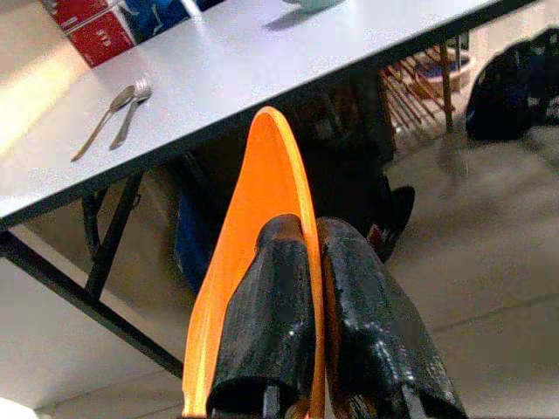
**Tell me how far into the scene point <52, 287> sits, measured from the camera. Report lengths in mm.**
About 581 mm

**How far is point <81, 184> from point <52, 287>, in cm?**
About 28.4 cm

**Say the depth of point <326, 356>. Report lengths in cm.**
About 6.8 cm

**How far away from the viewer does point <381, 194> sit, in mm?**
About 1001 mm

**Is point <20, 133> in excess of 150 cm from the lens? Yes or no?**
No

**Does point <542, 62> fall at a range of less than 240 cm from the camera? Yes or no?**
Yes

